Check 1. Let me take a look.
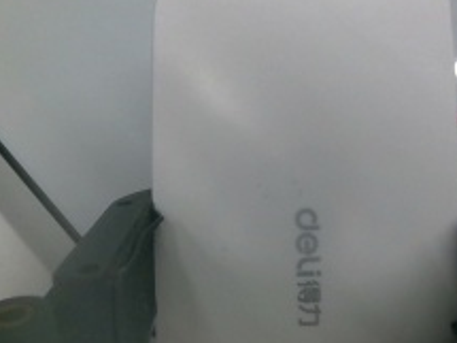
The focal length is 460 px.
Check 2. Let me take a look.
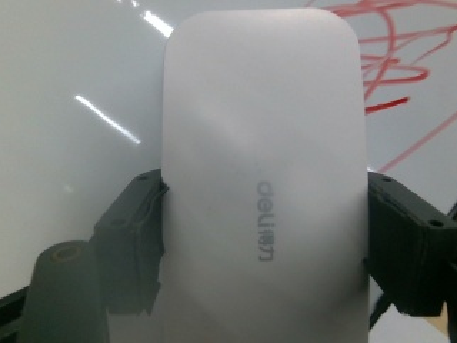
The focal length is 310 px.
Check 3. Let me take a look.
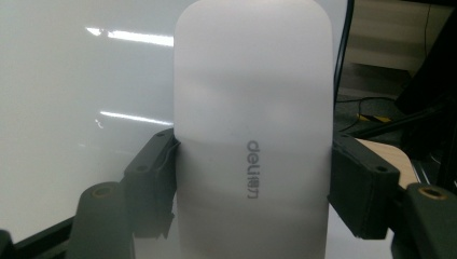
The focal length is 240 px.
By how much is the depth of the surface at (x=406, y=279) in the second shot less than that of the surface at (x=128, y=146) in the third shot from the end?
7.3cm
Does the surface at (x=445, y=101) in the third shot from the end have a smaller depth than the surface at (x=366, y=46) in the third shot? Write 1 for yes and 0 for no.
1
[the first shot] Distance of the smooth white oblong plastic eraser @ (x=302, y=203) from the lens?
about 8.6cm
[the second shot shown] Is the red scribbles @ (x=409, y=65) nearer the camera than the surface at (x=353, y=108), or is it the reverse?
the surface at (x=353, y=108)
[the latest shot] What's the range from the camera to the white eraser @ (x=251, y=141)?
about 8.7cm
